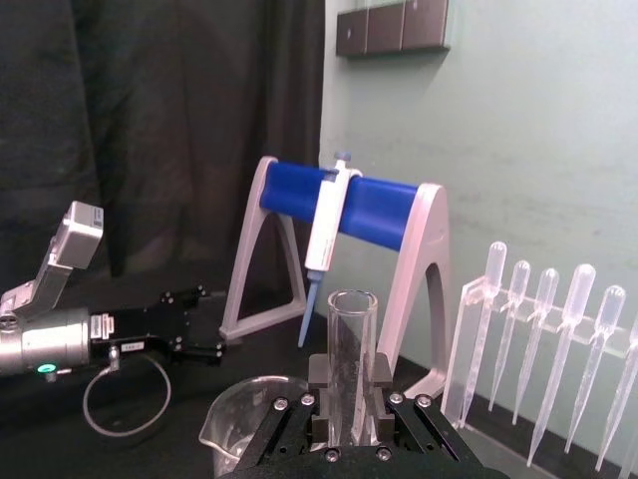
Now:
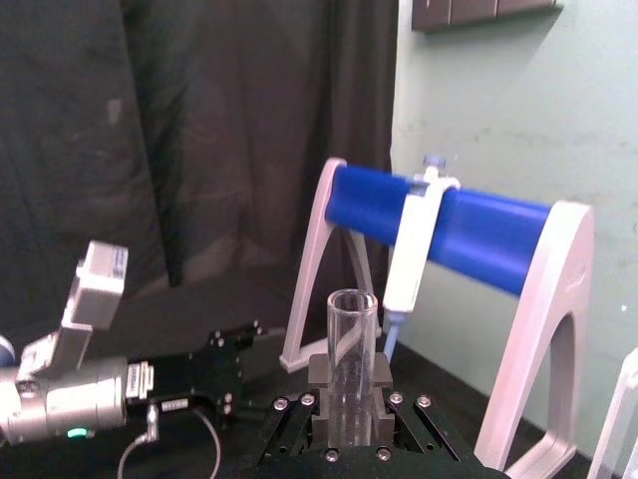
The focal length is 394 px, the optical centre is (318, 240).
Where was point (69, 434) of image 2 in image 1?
[39, 369]
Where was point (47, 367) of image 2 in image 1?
[28, 304]
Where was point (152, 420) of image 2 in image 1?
[114, 356]
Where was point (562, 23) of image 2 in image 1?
[450, 60]
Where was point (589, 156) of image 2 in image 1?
[472, 164]
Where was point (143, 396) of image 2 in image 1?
[105, 338]
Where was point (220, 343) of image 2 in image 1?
[170, 301]
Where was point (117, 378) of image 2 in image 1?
[83, 323]
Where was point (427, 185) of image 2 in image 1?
[337, 172]
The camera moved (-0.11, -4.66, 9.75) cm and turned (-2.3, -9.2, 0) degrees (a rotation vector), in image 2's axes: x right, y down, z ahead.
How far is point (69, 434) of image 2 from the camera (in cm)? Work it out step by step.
Same point in image 1: (39, 369)
Lens distortion: small
With the camera's turn undone = (39, 369) rotated by (2.3, 9.2, 0) degrees = (127, 341)
Shift in y = 341 - 434 = -93 px
Pixels from centre = 341 - 240 = 101 px
Depth = (focal length * move down - pixels from centre * move ahead) / shift = (394 * (-4.66) - 101 * 9.75) / (-93) = (-1836.04 - 984.75) / (-93) = -2820.79 / (-93) = 30.3 cm
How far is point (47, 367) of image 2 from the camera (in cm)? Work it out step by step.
Same point in image 1: (28, 304)
Lens distortion: small
With the camera's turn undone = (28, 304) rotated by (2.3, 9.2, 0) degrees = (117, 283)
Shift in y = 283 - 367 = -84 px
Pixels from centre = 283 - 240 = 43 px
Depth = (focal length * move down - pixels from centre * move ahead) / shift = (394 * (-4.66) - 43 * 9.75) / (-84) = (-1836.04 - 419.25) / (-84) = -2255.29 / (-84) = 26.8 cm
